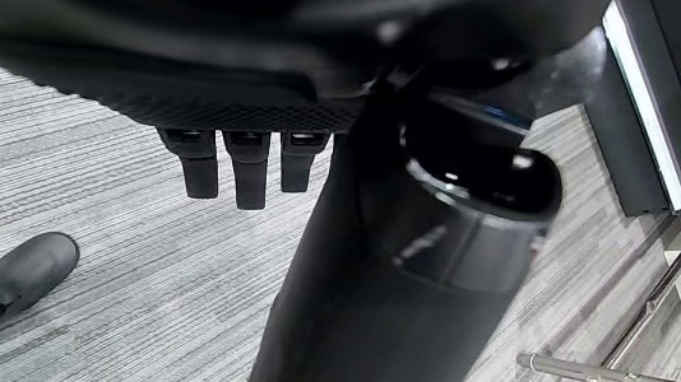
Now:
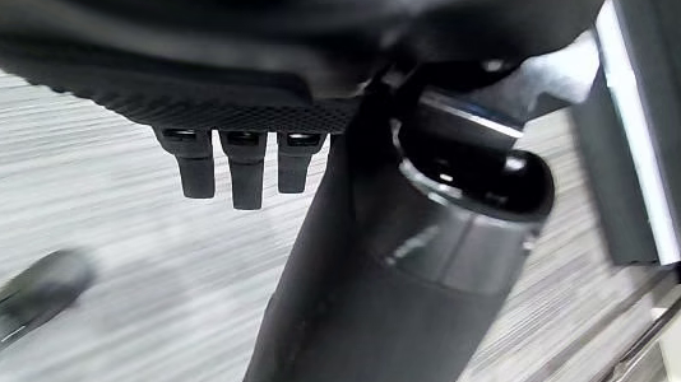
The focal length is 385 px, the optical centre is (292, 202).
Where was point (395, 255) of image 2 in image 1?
on the gripper
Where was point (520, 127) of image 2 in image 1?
on the gripper
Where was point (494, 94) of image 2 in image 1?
on the gripper
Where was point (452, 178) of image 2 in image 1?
on the gripper
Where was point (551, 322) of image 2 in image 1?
[580, 273]
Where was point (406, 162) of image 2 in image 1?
on the gripper
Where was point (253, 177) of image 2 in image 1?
on the gripper
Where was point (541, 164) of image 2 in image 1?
on the gripper
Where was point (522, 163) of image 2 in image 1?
on the gripper
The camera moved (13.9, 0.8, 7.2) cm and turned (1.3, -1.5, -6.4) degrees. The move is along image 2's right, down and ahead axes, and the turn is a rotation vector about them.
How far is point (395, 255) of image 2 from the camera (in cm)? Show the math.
In image 1: it moves with the camera, so can't triangulate
Depth by eye ≈ 5.8 cm
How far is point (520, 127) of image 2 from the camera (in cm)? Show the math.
In image 1: it moves with the camera, so can't triangulate
Depth by eye ≈ 6.5 cm
